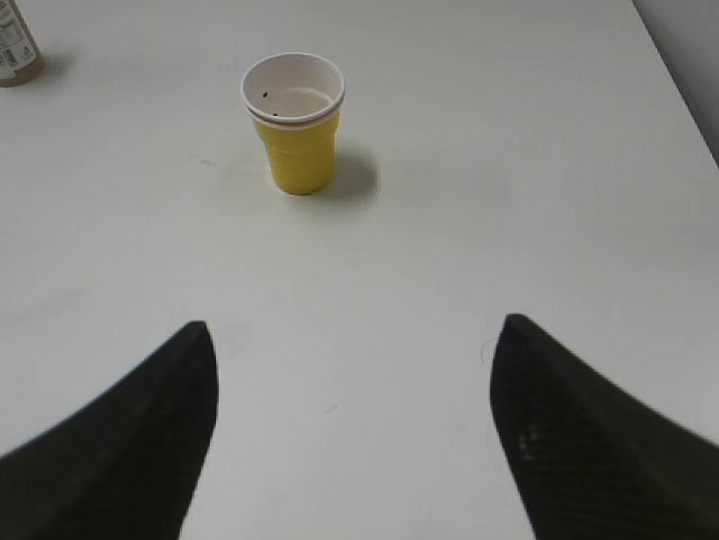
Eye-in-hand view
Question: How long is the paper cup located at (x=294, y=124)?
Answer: Roughly 9.7 centimetres.

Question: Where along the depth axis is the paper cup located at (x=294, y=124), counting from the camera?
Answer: Roughly 35.4 centimetres.

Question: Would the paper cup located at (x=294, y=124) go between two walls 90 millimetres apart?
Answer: Yes.

